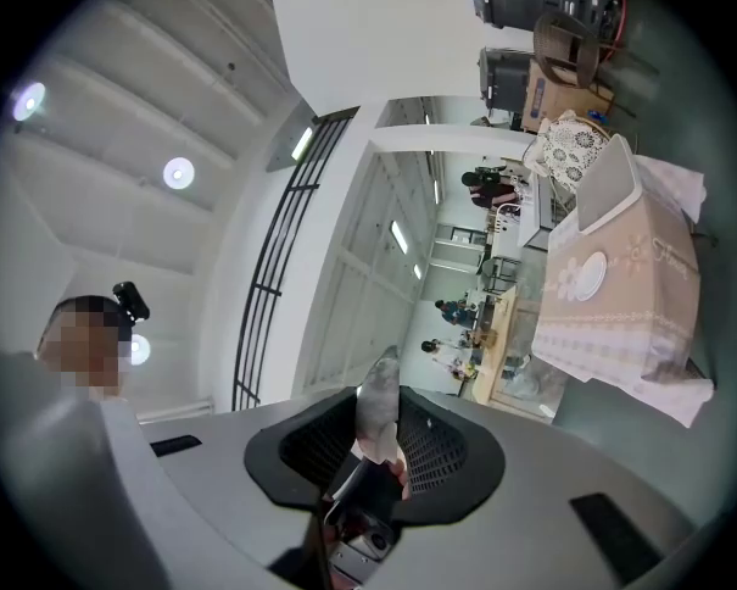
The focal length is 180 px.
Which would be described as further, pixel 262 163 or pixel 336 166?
pixel 262 163

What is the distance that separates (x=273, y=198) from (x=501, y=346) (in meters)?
3.804

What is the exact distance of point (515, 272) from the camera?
11.482ft

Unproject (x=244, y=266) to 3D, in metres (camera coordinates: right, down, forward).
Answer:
(-1.931, -0.449, 2.542)

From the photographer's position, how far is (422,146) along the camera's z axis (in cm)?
173.3

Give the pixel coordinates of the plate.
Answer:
[593,278]

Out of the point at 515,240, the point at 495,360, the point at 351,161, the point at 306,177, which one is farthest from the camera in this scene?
the point at 515,240

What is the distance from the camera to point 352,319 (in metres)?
2.951

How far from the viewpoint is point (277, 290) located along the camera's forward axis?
2.127 m

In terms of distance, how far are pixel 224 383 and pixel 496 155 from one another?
187.63 inches

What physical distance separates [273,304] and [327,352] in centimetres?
99.5

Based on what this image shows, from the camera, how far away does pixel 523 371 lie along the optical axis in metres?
1.959

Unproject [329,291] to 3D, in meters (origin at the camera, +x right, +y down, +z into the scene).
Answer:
(-0.493, -0.039, 2.293)

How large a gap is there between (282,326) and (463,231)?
17.573 feet

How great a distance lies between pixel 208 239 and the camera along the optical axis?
9.424ft

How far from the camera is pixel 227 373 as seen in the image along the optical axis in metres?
2.356

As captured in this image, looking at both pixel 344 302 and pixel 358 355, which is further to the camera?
pixel 358 355

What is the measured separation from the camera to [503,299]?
6.119 feet
